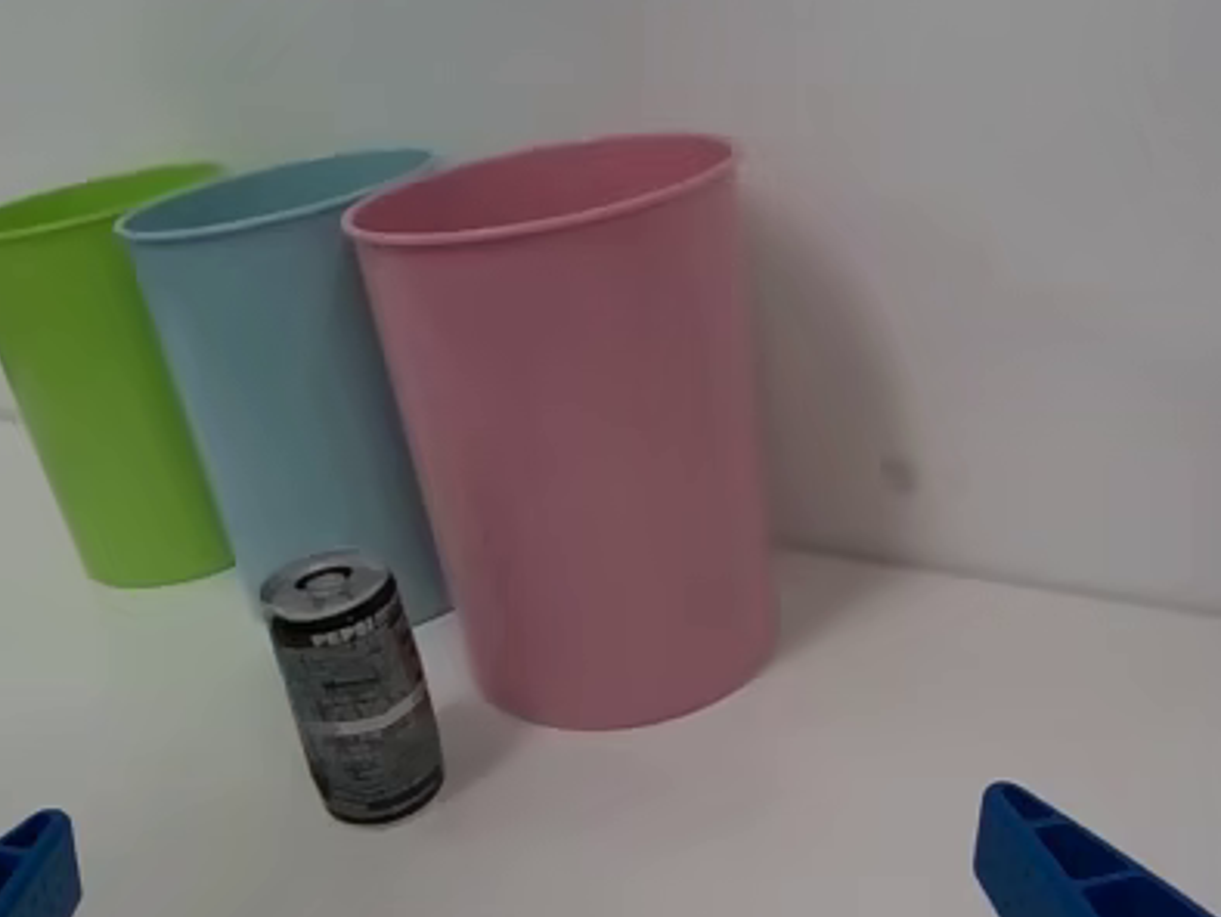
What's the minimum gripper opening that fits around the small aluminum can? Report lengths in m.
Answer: I'd put it at 0.05 m.
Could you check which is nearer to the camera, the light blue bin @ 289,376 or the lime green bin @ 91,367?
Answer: The light blue bin is nearer the lens.
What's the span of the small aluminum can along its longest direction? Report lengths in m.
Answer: That's around 0.11 m.
